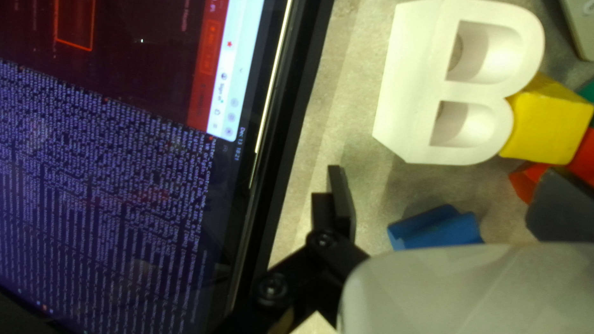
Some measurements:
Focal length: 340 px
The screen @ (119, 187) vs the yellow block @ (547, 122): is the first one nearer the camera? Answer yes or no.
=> No.
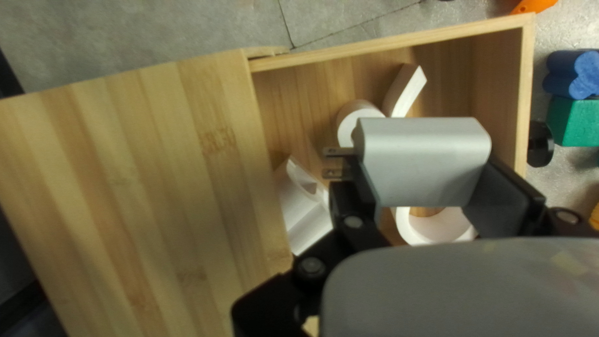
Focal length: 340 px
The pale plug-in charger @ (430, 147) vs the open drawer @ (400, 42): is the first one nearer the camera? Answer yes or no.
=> Yes.
